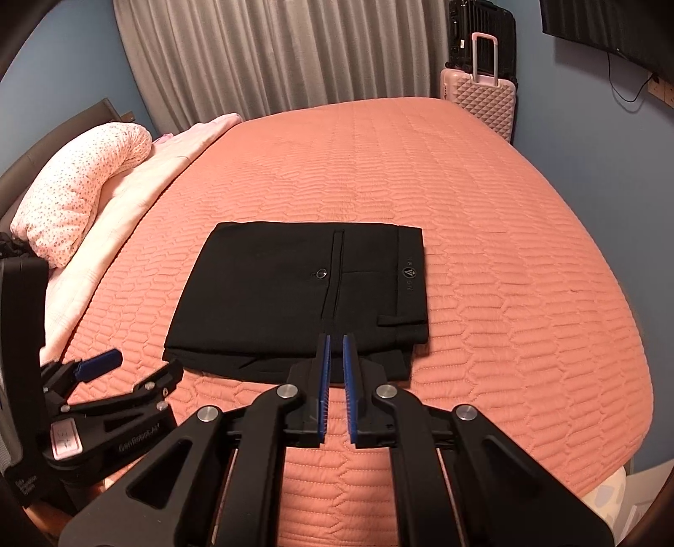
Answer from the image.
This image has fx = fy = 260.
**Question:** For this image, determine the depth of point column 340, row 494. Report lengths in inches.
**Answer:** About 7.4 in

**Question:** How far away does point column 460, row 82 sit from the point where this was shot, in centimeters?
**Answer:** About 106.7 cm

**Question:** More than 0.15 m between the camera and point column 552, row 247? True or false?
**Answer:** True

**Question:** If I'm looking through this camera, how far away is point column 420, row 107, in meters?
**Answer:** About 0.941 m

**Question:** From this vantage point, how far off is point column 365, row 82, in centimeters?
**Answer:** About 143.7 cm

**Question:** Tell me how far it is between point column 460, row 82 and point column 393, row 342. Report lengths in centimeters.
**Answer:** About 158.7 cm

